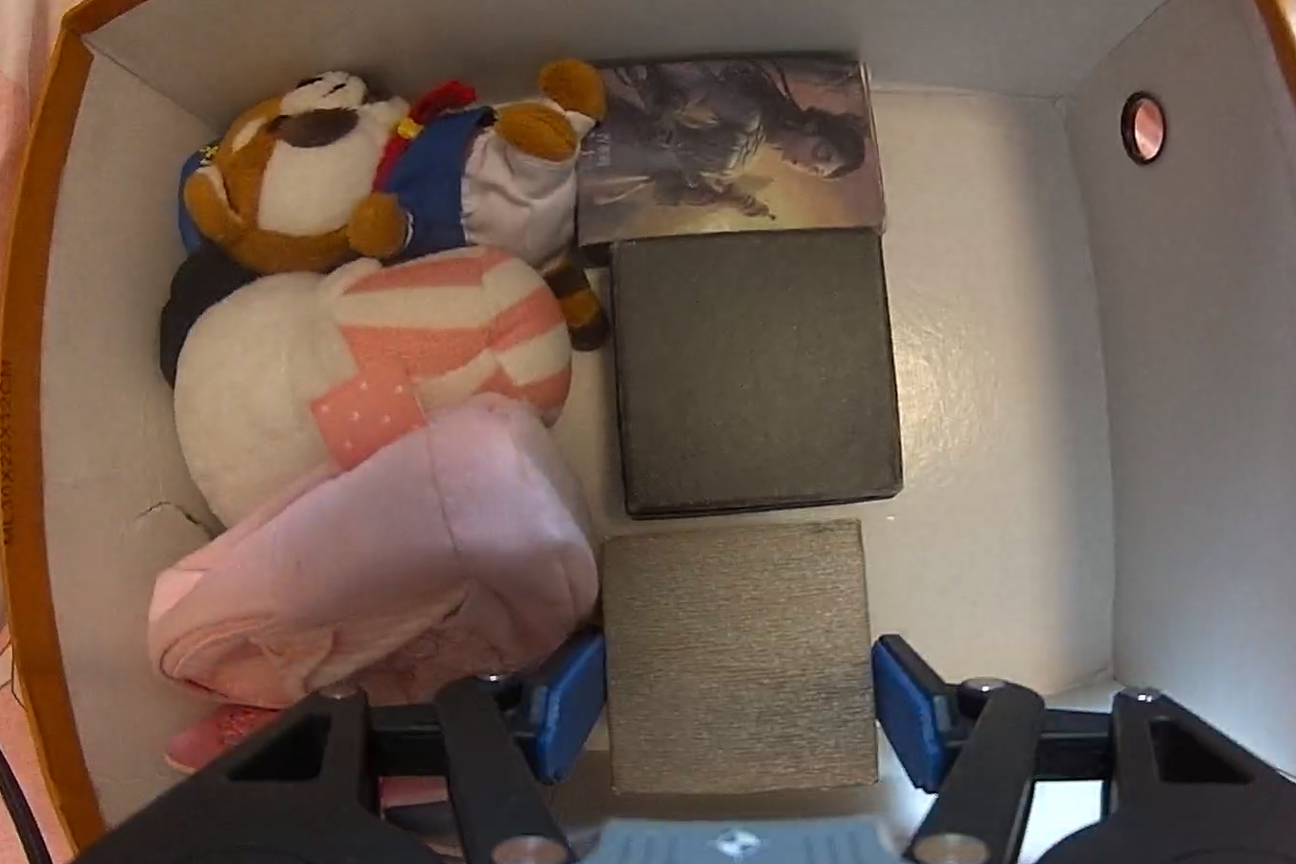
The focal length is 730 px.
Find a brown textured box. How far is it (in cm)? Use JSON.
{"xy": [735, 634], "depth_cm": 13.4}
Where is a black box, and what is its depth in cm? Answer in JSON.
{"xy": [756, 391], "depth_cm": 17.9}
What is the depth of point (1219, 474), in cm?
16.1
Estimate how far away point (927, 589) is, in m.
0.215
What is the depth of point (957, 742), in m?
0.092
